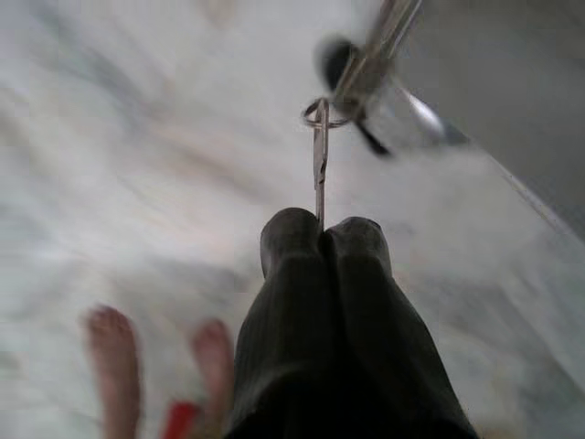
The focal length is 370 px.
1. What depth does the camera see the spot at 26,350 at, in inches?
Roughly 32.9 in.
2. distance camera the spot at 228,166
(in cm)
Roughly 61.2 cm.
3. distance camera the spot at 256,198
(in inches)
Roughly 24.8 in.
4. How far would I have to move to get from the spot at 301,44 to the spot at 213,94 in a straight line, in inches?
Roughly 6.0 in.
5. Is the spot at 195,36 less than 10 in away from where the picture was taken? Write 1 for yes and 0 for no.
0
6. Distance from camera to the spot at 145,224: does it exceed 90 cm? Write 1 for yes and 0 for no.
0
